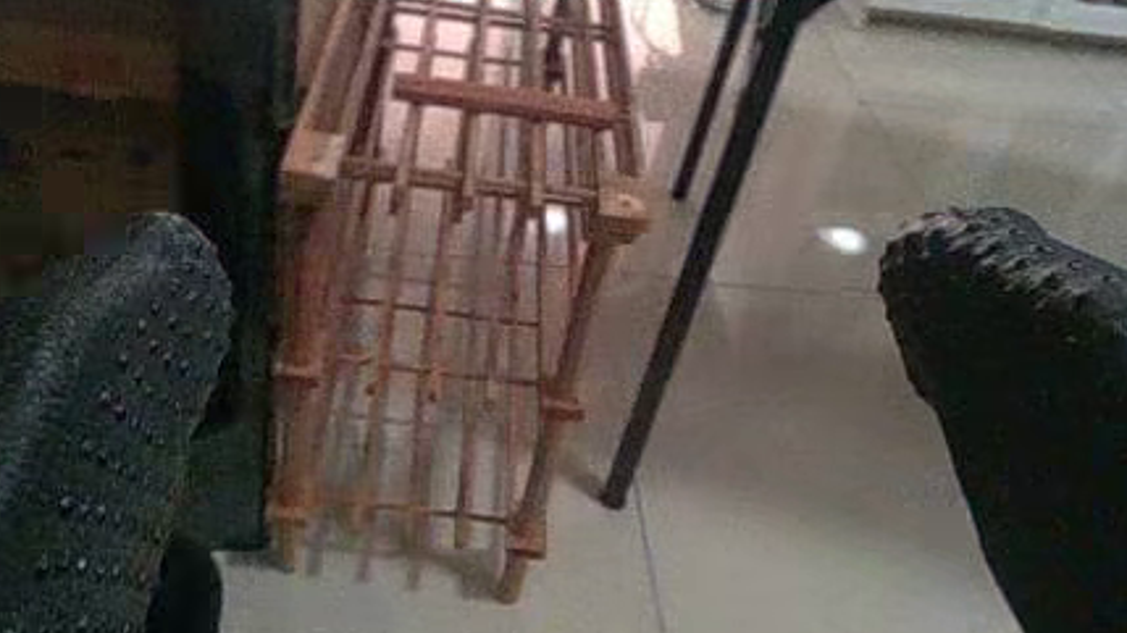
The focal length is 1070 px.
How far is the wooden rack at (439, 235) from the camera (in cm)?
72.5
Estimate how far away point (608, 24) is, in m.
0.930
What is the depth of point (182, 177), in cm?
71.6
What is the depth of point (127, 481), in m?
0.078
